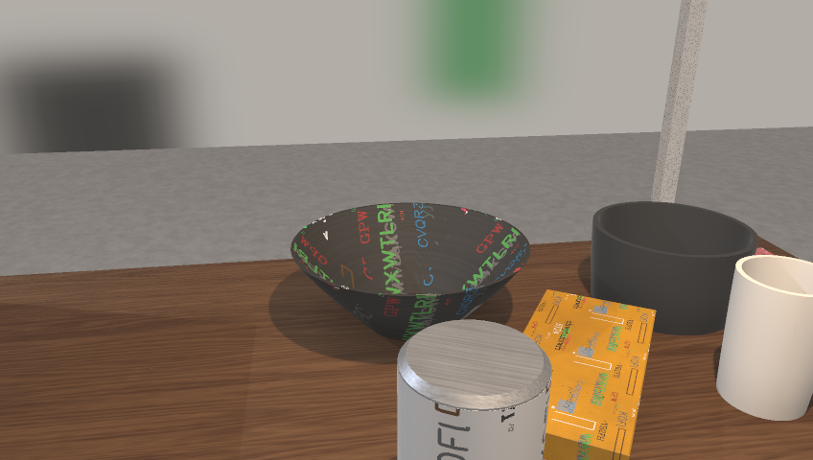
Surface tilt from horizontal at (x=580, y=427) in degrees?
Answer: 0°
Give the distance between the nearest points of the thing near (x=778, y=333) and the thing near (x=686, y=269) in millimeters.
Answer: 44 millimetres
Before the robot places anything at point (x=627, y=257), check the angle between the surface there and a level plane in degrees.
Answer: 87°
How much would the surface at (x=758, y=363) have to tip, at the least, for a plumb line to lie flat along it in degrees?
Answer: 2°
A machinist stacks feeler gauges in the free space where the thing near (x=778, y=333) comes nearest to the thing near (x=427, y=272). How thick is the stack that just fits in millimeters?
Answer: 144 millimetres
